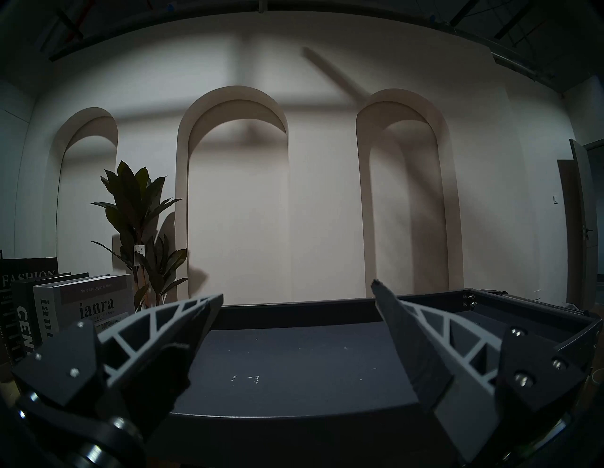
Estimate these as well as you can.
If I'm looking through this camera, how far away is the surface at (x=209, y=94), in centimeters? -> 159.1 cm
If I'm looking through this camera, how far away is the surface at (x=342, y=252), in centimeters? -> 156.6 cm
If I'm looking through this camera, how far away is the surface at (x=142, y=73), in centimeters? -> 154.9 cm
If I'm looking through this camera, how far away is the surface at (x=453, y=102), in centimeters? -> 168.3 cm
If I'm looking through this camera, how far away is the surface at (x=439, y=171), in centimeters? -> 184.0 cm
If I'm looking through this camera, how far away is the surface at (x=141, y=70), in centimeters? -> 154.9 cm
